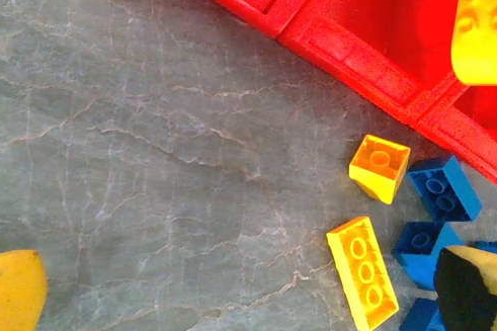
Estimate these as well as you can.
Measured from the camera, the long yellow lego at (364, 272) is 25.9 cm away.
